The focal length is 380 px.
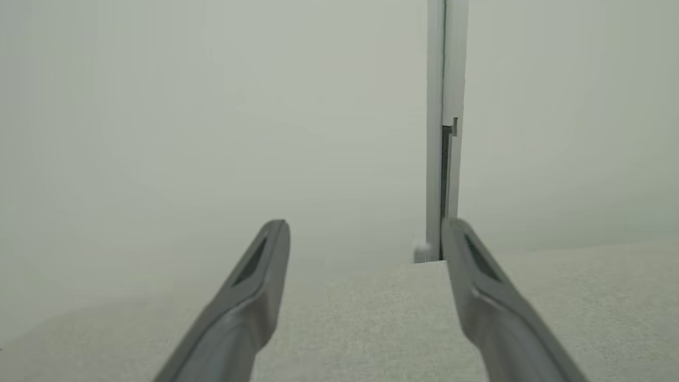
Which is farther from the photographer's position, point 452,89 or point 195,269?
point 195,269

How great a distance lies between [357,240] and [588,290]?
474mm

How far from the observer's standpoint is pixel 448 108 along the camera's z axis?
714mm

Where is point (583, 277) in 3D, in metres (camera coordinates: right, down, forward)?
(0.281, 0.099, 0.409)

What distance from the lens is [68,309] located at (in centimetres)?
82.1

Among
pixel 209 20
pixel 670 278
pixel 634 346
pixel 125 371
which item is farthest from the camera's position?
pixel 209 20

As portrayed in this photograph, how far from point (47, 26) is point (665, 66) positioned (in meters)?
1.113

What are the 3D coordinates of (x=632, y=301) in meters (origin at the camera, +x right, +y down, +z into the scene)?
(0.299, 0.113, 0.355)

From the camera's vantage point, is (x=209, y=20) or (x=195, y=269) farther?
(x=195, y=269)

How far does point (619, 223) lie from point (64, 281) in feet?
3.847

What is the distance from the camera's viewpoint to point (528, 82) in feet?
2.271

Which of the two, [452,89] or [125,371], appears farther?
[452,89]

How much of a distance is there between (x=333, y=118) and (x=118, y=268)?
0.527 metres

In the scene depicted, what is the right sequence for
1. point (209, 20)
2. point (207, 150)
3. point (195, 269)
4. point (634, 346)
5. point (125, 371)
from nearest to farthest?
point (634, 346) → point (125, 371) → point (209, 20) → point (207, 150) → point (195, 269)

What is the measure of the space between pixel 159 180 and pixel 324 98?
0.344m

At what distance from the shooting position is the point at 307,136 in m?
0.731

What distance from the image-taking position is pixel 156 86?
69.9cm

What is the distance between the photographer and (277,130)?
72.7 centimetres

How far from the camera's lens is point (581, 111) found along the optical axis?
0.706 meters

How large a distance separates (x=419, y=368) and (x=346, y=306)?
0.120 metres

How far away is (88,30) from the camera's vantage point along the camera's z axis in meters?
0.669

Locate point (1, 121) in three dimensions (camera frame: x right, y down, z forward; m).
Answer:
(-0.589, -0.122, 0.704)

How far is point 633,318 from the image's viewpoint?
329mm
